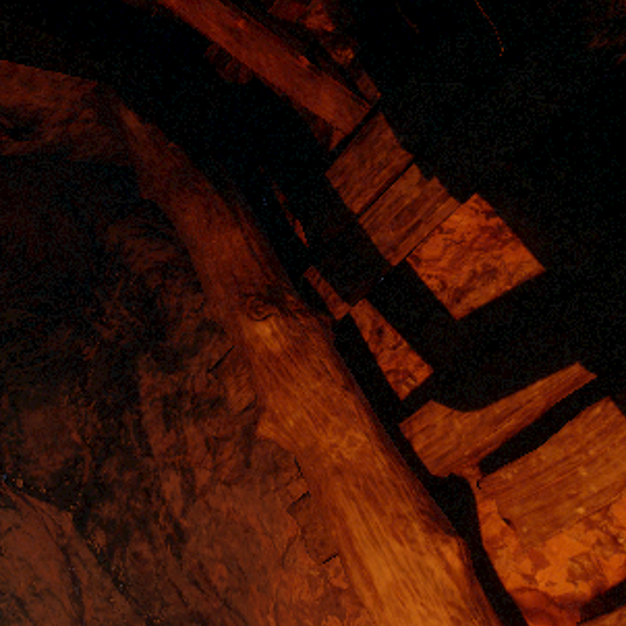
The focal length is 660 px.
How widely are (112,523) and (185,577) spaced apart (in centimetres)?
57

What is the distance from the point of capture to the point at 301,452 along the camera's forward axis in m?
2.48

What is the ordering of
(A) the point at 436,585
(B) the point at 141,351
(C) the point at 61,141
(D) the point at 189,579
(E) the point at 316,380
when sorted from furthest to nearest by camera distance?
(B) the point at 141,351 → (D) the point at 189,579 → (C) the point at 61,141 → (E) the point at 316,380 → (A) the point at 436,585

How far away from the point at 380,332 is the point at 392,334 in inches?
2.2

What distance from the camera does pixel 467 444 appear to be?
8.11ft

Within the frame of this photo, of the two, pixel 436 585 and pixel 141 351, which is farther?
pixel 141 351

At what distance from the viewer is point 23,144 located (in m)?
3.24

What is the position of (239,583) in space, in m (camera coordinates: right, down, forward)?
(-0.39, 1.32, 3.60)

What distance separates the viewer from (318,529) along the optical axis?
114 inches

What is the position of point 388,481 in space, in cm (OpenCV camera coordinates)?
(25, 55, 240)

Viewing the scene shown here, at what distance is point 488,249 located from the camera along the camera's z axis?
256 cm

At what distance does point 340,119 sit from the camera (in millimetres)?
2679

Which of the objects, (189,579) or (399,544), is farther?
(189,579)

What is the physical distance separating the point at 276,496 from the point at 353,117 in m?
1.86

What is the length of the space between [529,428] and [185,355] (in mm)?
2087

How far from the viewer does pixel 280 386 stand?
249cm

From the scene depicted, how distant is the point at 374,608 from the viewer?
2326 mm

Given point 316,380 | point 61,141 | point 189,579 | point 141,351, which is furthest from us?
point 141,351

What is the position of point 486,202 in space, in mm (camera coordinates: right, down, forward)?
(653, -439, 2537)

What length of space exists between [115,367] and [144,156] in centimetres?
163

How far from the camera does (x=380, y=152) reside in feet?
8.40

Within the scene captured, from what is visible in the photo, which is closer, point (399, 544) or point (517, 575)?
point (399, 544)

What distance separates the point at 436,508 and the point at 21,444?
278 centimetres
